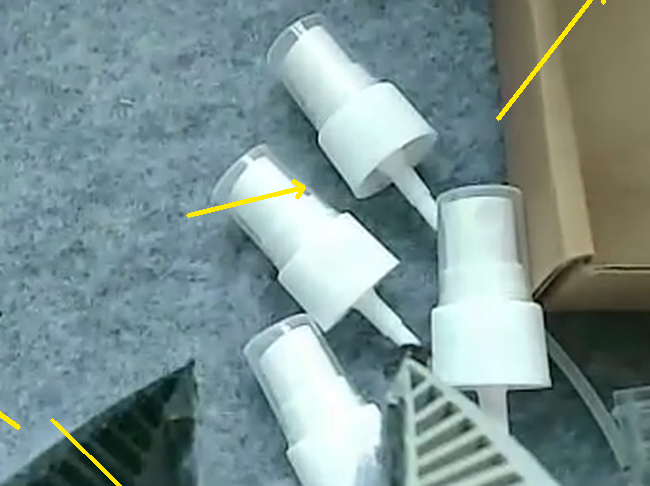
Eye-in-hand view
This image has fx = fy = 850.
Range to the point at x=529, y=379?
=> 17.0 cm.
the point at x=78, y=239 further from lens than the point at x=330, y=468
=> yes
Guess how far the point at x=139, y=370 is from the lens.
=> About 19.7 cm.
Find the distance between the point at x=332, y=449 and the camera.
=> 17.4 cm from the camera.
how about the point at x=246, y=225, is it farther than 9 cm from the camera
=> yes
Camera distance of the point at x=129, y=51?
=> Depth: 22.1 cm.
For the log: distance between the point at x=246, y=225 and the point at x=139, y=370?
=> They're about 4.3 cm apart.
